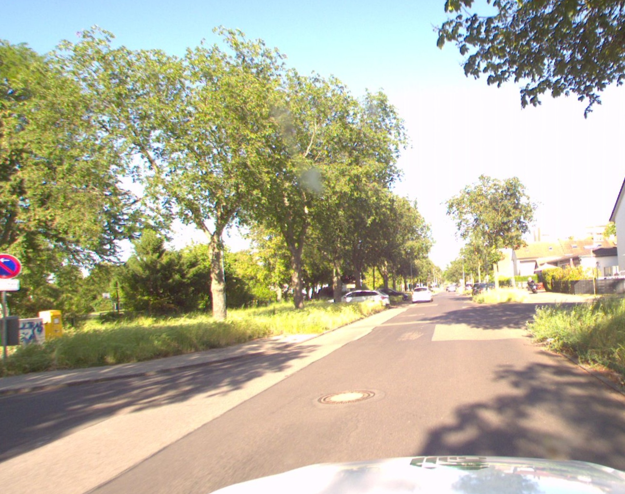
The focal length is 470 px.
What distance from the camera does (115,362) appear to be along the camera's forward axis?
1332cm

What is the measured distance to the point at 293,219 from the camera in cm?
2528

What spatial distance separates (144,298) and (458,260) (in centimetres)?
5063

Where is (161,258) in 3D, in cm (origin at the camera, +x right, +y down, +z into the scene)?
(-881, 79, 3304)

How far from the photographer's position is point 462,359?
8.62 metres

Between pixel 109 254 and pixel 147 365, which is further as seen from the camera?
pixel 109 254

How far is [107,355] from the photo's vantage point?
1344 cm

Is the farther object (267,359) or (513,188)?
(513,188)

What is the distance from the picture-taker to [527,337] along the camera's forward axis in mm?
11361

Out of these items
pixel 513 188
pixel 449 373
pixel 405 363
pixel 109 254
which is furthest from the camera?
pixel 109 254

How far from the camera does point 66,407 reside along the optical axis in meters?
8.09

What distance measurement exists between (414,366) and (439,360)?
0.75 meters

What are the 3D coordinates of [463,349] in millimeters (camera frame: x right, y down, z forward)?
(3393, 2261, 9968)

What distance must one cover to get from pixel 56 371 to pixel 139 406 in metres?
6.24

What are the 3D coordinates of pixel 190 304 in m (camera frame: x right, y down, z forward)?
(-7.45, 3.81, 33.89)

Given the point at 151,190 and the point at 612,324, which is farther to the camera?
the point at 151,190

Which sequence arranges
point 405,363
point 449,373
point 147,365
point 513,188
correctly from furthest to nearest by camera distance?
1. point 513,188
2. point 147,365
3. point 405,363
4. point 449,373

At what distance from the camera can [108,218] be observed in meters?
17.3

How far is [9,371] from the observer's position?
1279 centimetres

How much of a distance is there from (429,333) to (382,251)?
3088cm

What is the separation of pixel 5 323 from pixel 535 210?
30.2 m

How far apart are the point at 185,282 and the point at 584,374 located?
95.1 ft

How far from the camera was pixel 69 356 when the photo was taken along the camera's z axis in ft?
43.8
